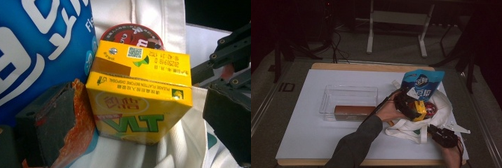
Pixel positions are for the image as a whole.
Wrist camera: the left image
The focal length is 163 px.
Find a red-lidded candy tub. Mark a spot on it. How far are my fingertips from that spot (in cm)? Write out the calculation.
Where the fingertips would meet: pixel (138, 96), depth ≈ 11.4 cm
Red-lidded candy tub: pixel (132, 32), depth ≈ 16.7 cm
Forward = object depth − fingertip depth = 16.7 − 11.4 = 5.3 cm
Right of the fingertips ≈ -0.1 cm
Down from the fingertips ≈ -6.2 cm
Distance = √(forward² + right² + down²) = √(5.3² + (-0.1)² + (-6.2)²) = 8.2 cm
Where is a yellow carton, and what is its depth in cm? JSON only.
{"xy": [139, 97], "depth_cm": 9.4}
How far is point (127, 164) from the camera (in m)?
0.170
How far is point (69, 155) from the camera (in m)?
0.114
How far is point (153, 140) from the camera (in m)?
0.158
